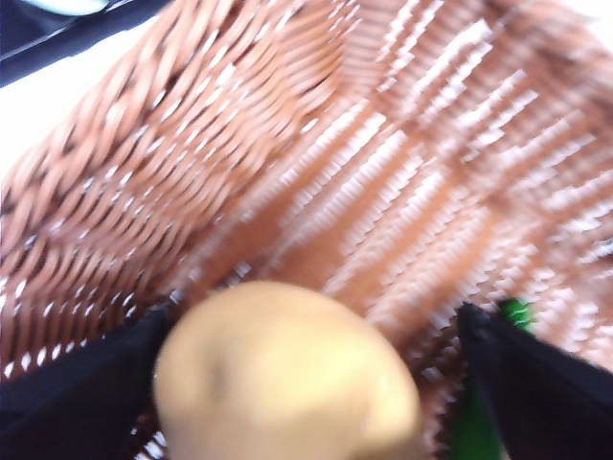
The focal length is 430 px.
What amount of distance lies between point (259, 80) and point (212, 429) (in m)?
0.128

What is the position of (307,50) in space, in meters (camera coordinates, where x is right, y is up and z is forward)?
(-0.003, 0.074, 0.179)

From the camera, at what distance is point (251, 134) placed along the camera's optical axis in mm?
191

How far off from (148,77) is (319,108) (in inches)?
3.47

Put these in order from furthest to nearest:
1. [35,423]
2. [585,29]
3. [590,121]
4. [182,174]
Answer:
[182,174] > [590,121] > [585,29] > [35,423]

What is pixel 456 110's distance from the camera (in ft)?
0.610

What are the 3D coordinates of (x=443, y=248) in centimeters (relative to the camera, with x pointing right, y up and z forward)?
(5.7, -0.8, 19.2)

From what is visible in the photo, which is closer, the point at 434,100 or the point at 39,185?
the point at 39,185

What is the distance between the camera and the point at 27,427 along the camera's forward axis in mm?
75

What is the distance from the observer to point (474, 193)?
0.200 m

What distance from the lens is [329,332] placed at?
0.103 meters

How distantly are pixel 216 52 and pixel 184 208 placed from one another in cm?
7.2

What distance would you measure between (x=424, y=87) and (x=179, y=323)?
14.1 centimetres

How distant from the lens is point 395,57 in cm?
18.5

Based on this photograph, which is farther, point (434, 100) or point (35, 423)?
point (434, 100)

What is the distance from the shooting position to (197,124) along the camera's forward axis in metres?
0.165

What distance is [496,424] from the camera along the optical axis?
0.371ft
